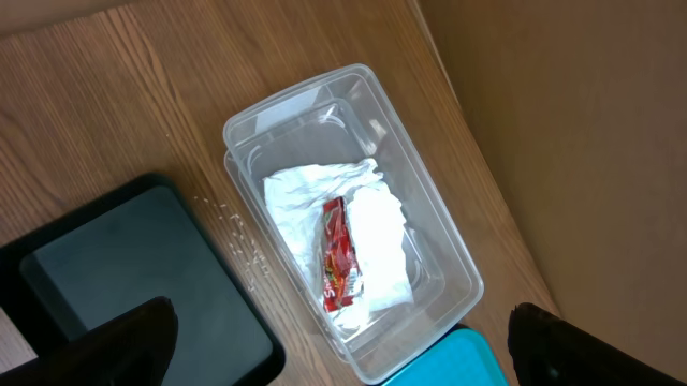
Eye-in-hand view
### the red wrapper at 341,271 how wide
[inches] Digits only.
1.5

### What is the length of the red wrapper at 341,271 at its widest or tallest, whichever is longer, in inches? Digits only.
5.1

